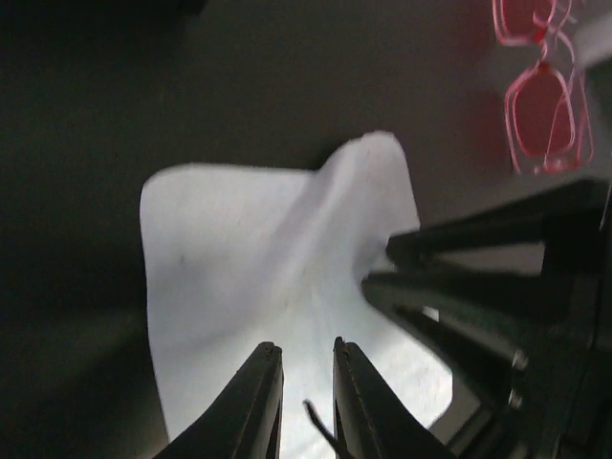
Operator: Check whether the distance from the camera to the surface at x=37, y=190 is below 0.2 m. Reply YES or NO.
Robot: YES
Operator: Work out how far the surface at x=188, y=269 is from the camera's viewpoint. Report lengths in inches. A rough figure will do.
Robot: I'd estimate 5 in.
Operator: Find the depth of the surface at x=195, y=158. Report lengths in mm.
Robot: Approximately 120 mm.
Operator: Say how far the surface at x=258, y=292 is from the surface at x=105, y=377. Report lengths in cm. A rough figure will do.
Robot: My estimate is 5 cm.
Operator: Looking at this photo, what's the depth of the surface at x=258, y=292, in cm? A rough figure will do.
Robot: Maybe 13 cm.
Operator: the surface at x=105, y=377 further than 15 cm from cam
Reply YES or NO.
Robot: NO
